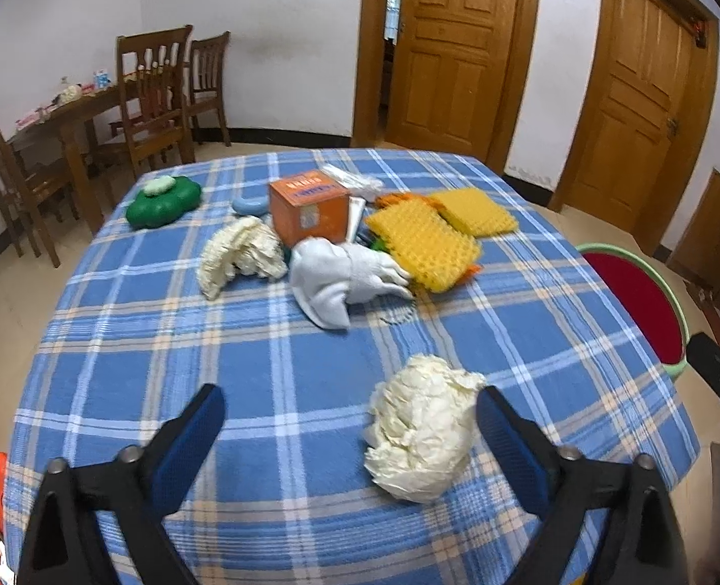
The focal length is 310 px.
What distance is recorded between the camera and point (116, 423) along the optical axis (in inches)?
5.35

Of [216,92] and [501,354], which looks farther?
[216,92]

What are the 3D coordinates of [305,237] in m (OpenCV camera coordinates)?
(-0.038, -0.038, 0.212)

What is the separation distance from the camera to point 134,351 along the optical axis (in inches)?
6.88

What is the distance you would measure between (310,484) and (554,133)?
1.972 meters

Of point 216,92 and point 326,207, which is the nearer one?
point 326,207

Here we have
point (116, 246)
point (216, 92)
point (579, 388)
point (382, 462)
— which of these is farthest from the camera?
point (216, 92)

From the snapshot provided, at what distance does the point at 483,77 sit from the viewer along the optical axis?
58.88 inches

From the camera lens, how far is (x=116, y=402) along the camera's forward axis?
0.145 metres

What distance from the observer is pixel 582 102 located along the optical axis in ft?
3.851

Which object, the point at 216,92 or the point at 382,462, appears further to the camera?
the point at 216,92

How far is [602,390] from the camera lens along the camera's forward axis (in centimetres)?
17.3

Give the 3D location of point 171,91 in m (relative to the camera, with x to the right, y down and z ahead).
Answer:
(-0.890, -0.970, 1.063)

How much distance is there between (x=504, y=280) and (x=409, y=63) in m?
2.141

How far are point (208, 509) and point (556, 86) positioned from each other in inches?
79.17

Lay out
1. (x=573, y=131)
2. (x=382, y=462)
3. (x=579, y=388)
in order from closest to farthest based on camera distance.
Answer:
(x=382, y=462) < (x=579, y=388) < (x=573, y=131)

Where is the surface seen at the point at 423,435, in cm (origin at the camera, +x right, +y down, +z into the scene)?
(2.6, 5.9, 11.7)

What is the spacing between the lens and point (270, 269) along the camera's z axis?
0.224 metres

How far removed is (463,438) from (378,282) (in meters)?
0.110

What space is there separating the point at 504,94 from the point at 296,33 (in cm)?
132.7

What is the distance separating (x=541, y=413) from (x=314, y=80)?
2.094m

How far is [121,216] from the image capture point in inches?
11.80

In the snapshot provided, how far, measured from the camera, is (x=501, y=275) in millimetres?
256
